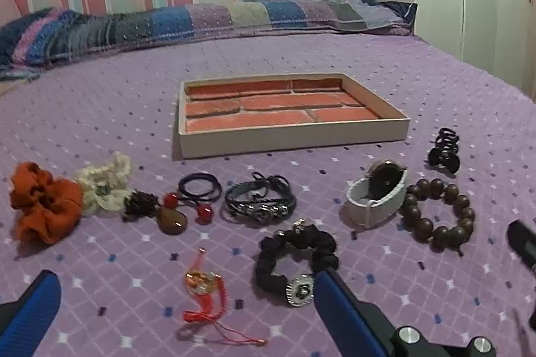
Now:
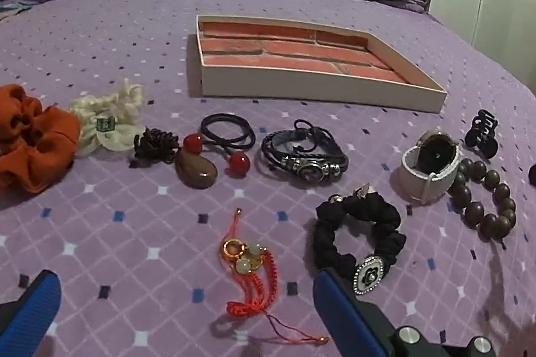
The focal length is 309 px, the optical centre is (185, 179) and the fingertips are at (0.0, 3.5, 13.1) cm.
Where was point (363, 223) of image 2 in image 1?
[305, 251]
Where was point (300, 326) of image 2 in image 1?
[244, 332]
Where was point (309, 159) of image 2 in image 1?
[262, 204]
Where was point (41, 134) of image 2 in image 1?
[53, 200]
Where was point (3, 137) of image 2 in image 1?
[25, 203]
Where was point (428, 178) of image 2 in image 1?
[366, 205]
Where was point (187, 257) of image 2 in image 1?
[160, 285]
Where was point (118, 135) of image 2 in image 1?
[112, 197]
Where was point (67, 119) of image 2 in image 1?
[73, 187]
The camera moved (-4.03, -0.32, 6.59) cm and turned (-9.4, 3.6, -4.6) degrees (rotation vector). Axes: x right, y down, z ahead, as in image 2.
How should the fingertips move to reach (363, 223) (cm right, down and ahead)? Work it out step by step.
Match in image 1: (305, 251)
Lens distortion: too large to triangulate
Estimated depth ≈ 18.4 cm
Right of the camera ≈ 12.2 cm
Down from the camera ≈ 3.0 cm
Offset = (right, down, depth) - fingertips = (12.2, 3.0, 18.4) - (0.0, 3.5, 13.1) = (12.2, -0.5, 5.3) cm
Is that point where the fingertips would close? no
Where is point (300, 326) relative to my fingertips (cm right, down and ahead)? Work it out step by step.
Match in image 1: (244, 332)
Lens distortion: too large to triangulate
Estimated depth ≈ 14.3 cm
Right of the camera ≈ 6.1 cm
Down from the camera ≈ 7.9 cm
Offset = (right, down, depth) - fingertips = (6.1, 7.9, 14.3) - (0.0, 3.5, 13.1) = (6.1, 4.4, 1.2) cm
Is that point where the fingertips would close? no
